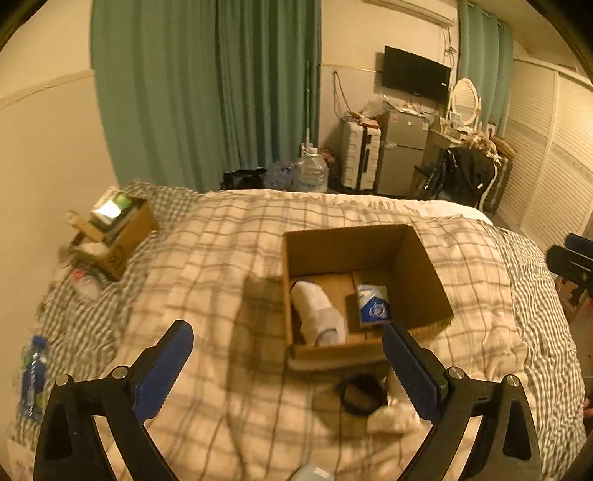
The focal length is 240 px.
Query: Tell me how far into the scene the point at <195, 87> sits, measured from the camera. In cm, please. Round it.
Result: about 135 centimeters
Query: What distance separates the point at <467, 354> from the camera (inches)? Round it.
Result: about 11 inches
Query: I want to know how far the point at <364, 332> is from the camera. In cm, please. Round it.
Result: about 35 centimeters
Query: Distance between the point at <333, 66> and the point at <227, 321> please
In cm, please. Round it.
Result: about 229 centimeters
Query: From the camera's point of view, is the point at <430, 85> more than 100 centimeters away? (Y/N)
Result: Y
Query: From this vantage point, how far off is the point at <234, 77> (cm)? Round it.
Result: about 180 centimeters
